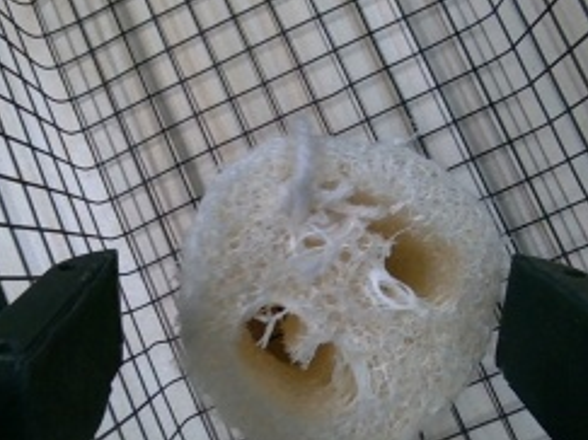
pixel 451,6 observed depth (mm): 181
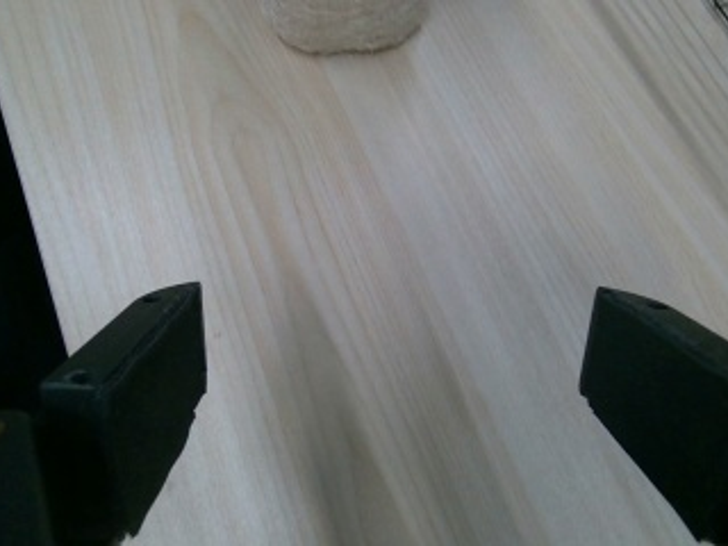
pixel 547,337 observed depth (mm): 149
